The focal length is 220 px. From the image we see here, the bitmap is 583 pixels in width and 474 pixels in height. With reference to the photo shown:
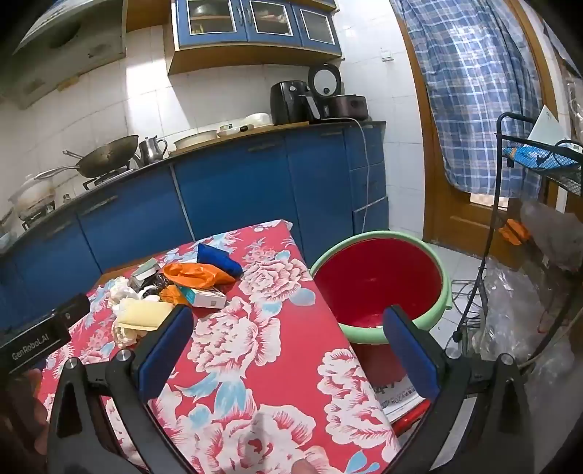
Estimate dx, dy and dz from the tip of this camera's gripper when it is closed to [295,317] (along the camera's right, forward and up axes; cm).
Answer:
(0.5, 13.1, -5.5)

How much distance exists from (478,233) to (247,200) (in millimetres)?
1282

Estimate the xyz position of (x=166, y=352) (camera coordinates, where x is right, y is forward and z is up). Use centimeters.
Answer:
(-5.2, 7.4, -4.6)

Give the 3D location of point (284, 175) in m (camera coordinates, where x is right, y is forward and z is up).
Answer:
(-0.024, 0.918, 0.279)

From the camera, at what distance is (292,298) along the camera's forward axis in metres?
0.293

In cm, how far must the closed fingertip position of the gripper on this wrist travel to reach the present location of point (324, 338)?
12.1

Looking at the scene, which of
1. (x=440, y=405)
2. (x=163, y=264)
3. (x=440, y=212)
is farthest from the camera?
(x=440, y=212)

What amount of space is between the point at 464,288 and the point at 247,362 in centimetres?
113.9

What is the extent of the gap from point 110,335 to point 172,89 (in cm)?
125.3

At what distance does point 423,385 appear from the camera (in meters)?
0.060

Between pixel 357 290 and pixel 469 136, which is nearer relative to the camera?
pixel 357 290

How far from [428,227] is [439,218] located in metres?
0.101

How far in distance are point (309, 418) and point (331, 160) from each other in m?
1.075

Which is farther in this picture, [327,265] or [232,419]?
[327,265]

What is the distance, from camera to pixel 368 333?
24.1cm

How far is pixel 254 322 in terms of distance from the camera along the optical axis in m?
0.265

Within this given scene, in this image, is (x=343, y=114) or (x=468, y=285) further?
(x=343, y=114)

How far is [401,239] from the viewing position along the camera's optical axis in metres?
0.394

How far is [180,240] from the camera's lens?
29.00 inches

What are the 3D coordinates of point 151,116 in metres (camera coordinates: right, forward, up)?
(-0.751, 0.901, 0.678)

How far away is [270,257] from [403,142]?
1.238 metres

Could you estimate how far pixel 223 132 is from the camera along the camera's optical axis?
915 mm

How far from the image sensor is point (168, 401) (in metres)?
0.166

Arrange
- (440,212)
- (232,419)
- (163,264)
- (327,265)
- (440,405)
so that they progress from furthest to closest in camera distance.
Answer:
1. (440,212)
2. (163,264)
3. (327,265)
4. (232,419)
5. (440,405)

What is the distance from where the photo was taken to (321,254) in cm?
117.9

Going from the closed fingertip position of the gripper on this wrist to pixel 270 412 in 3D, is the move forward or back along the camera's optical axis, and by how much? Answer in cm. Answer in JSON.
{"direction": "forward", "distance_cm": 2.5}

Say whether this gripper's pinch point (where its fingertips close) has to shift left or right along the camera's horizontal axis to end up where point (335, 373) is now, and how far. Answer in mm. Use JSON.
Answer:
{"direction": "right", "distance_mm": 41}
